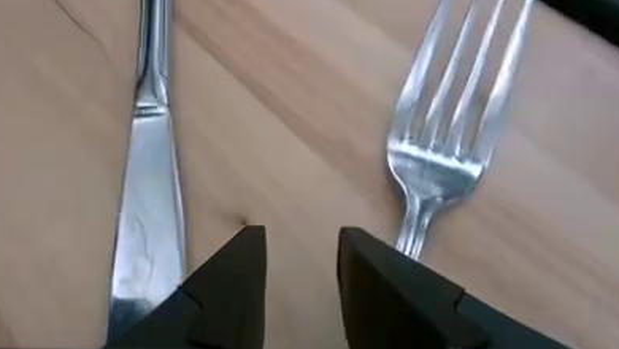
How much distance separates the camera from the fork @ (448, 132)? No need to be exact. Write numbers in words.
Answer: fifteen centimetres
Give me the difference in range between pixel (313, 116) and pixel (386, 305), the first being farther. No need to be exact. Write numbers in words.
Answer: eight centimetres
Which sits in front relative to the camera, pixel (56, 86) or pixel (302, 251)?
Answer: pixel (302, 251)
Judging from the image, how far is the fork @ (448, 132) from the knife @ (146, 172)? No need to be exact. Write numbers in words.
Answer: nine centimetres
